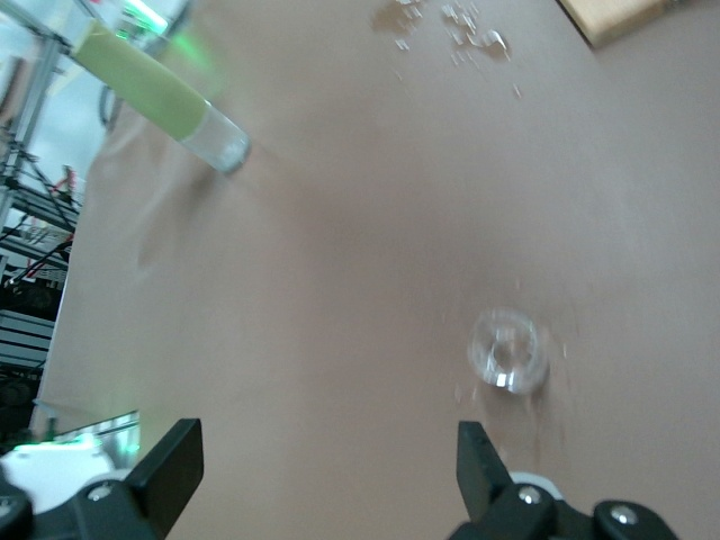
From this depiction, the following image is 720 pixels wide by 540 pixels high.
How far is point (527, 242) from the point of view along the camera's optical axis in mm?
379

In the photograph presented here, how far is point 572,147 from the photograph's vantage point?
1.278 feet

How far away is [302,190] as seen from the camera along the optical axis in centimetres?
55.6

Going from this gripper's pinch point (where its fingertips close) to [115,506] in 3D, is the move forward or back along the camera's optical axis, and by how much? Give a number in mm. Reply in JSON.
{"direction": "back", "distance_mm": 67}

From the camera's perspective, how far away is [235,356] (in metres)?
0.508

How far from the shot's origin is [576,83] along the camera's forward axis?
411 mm

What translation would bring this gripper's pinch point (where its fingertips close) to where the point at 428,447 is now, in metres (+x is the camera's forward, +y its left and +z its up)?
(0.193, -0.065, -0.085)

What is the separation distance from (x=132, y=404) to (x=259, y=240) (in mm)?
276

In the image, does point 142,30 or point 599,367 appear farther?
point 142,30

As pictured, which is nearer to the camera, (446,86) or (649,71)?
(649,71)

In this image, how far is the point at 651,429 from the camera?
0.942 feet

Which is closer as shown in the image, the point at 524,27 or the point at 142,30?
the point at 524,27

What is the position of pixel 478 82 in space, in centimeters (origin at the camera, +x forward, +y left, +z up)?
(47.3, -12.6, 20.7)

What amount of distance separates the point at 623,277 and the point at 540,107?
0.191m

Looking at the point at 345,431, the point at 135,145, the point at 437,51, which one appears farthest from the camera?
the point at 135,145

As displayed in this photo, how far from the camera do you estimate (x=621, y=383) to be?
30.5 cm

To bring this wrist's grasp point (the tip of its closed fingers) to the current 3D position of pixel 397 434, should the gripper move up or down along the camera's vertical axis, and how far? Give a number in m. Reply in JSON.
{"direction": "down", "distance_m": 0.081}

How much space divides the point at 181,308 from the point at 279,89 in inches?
14.22

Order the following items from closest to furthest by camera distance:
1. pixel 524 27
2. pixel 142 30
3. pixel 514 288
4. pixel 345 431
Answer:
pixel 514 288, pixel 345 431, pixel 524 27, pixel 142 30

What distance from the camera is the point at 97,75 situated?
0.508 meters

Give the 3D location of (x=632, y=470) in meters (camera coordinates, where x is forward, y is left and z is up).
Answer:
(0.284, -0.178, -0.131)

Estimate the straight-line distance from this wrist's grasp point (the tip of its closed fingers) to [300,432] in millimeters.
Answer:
283

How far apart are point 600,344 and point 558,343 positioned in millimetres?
29

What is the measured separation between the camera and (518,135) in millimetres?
423

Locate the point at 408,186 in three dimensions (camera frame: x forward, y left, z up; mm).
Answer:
(469, -50, 92)

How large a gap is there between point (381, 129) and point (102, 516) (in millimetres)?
491

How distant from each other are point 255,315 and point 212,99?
0.461m
